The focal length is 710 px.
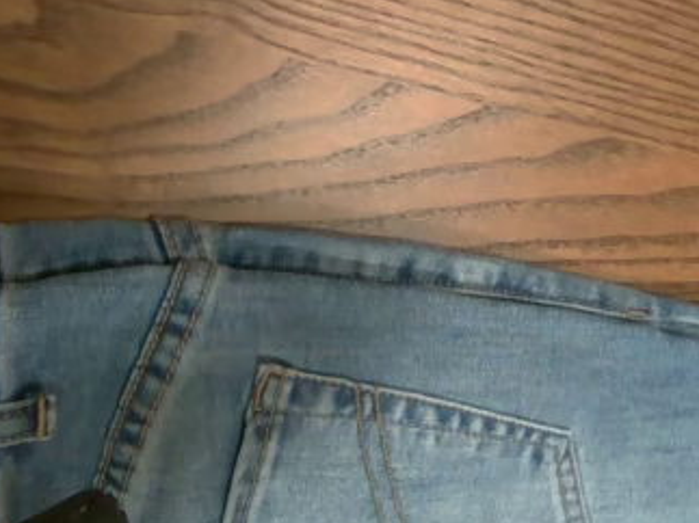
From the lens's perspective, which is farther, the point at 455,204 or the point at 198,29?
the point at 455,204

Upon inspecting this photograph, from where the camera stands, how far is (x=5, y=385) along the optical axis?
0.707 ft

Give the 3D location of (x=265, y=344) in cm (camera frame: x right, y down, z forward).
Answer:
(-2.6, 2.7, 23.0)

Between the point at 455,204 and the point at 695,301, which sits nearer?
the point at 455,204

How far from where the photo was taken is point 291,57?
0.219m

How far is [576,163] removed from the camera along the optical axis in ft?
0.791

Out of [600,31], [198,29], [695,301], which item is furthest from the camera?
[695,301]

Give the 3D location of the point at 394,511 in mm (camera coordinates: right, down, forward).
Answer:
(16, 87, 243)

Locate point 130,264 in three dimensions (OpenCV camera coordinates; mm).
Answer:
(-63, 1, 220)

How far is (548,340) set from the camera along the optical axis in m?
0.250

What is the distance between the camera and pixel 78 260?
217 millimetres

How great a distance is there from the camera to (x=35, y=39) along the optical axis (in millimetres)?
207

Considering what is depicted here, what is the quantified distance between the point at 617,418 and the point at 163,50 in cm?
20.3

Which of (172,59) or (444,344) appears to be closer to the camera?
(172,59)

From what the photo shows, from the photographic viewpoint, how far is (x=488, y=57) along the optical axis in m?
0.229

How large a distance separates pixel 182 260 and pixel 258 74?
0.060 metres

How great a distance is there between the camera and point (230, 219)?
22.4 centimetres

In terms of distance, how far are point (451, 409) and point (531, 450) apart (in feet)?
0.120

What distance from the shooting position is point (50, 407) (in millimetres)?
219

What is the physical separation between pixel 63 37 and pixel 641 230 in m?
0.197

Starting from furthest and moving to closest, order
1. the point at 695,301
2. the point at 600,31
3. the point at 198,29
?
the point at 695,301, the point at 600,31, the point at 198,29

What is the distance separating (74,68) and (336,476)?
0.483 feet

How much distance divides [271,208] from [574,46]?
0.116 m
